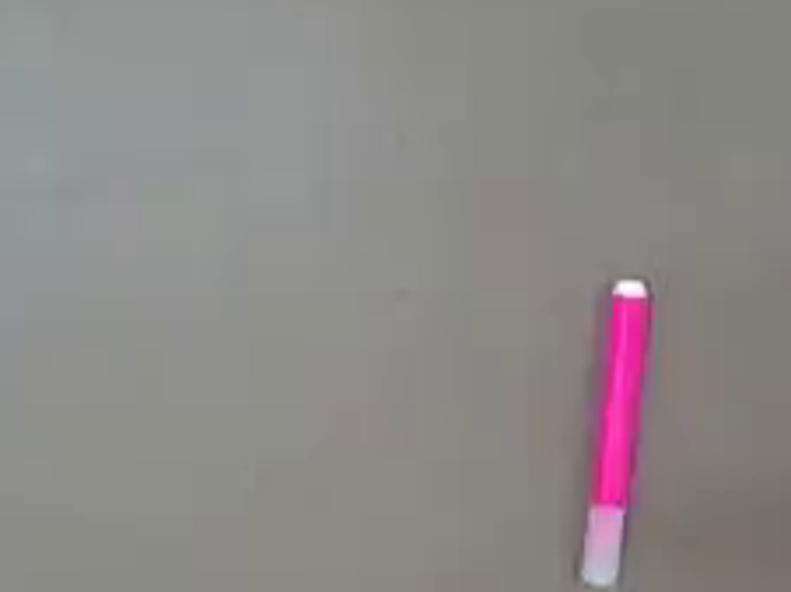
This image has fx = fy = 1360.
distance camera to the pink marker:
22.4 inches
